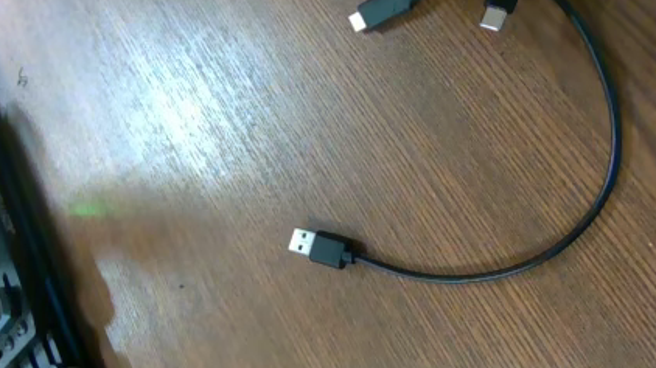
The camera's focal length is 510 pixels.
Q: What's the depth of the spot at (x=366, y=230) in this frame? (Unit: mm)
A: The spot at (x=366, y=230) sits about 233 millimetres away.
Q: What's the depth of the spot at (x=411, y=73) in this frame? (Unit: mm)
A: The spot at (x=411, y=73) sits about 226 millimetres away.
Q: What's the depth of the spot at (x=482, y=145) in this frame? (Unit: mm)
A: The spot at (x=482, y=145) sits about 207 millimetres away.
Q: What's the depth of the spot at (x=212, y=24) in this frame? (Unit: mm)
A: The spot at (x=212, y=24) sits about 293 millimetres away.
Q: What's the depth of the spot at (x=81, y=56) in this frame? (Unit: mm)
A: The spot at (x=81, y=56) sits about 358 millimetres away.
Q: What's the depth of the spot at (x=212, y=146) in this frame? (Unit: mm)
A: The spot at (x=212, y=146) sits about 287 millimetres away.
